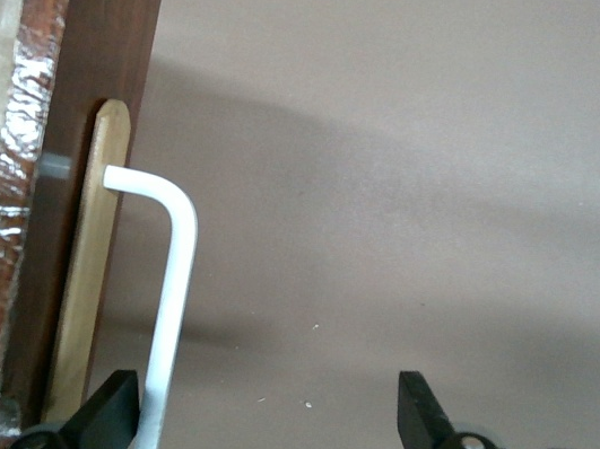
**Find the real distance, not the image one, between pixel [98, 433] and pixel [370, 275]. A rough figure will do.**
Looks like 0.21 m.

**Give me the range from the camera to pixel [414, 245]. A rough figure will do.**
Its depth is about 0.30 m.

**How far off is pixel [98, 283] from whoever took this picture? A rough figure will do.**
I'd say 0.14 m.

